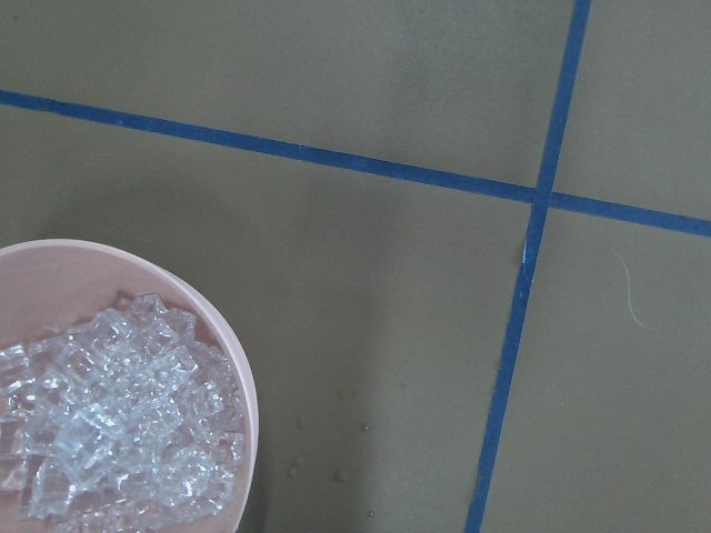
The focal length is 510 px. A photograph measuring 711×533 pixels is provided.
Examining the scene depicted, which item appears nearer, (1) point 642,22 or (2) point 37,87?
(1) point 642,22

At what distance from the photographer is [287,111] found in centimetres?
34.3

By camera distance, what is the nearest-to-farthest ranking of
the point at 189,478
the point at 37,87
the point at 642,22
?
the point at 189,478 → the point at 642,22 → the point at 37,87

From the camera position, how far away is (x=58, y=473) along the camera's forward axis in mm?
301

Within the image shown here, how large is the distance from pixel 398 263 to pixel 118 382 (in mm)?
183

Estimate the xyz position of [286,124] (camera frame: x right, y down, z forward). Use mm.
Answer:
(-47, -94, 343)

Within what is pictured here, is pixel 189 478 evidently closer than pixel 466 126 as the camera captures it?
Yes

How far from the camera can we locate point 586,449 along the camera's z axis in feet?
1.07

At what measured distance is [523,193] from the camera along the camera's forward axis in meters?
0.33

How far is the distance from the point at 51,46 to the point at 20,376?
8.89 inches

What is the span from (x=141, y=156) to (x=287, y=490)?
24.7cm

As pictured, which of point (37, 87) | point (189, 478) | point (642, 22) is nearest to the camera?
point (189, 478)

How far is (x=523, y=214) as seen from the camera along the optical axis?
0.33m

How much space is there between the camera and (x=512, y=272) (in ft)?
1.09

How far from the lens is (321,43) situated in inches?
13.43

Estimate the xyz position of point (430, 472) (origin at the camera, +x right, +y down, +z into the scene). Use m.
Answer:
(0.048, 0.136, 0.336)

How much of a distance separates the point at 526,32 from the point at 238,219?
22.3 cm

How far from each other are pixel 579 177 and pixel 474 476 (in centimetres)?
20.5

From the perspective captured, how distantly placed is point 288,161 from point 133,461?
20.6 centimetres

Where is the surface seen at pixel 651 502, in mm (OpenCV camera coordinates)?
(187, 151, 324)

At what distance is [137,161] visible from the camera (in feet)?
1.15

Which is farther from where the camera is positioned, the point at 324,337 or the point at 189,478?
the point at 324,337

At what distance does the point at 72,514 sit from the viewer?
30.4 cm
